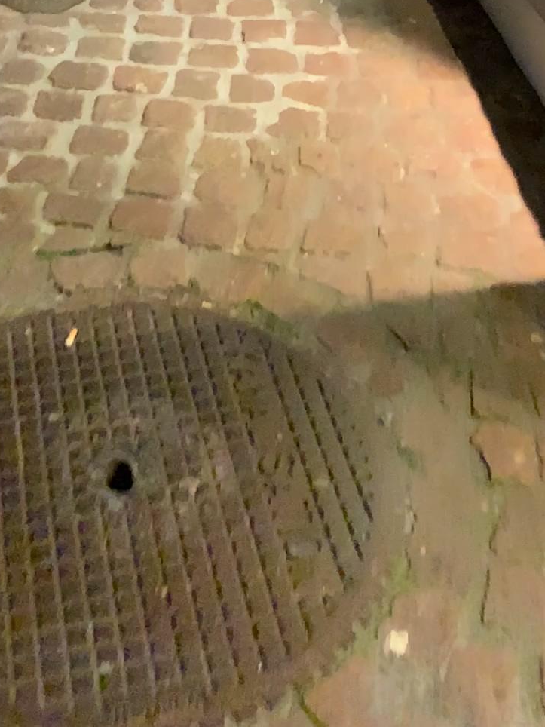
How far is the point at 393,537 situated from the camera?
5.05ft

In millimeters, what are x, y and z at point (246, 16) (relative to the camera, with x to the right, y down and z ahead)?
(-56, -736, 2494)

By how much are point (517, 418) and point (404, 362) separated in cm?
18

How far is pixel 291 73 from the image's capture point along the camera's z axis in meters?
2.34

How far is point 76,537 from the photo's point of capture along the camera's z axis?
151 centimetres

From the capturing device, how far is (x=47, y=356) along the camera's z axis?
174 centimetres

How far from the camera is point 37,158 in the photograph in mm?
2076

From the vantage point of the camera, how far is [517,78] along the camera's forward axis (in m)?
2.37

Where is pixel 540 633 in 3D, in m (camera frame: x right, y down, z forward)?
(0.31, 0.31, 1.45)

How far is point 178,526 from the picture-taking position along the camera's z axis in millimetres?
1529

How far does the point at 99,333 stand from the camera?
178 cm

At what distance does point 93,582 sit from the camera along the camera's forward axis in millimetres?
1459

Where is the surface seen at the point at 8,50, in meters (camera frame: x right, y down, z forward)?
(-0.52, -0.62, 2.32)

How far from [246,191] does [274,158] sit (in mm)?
116
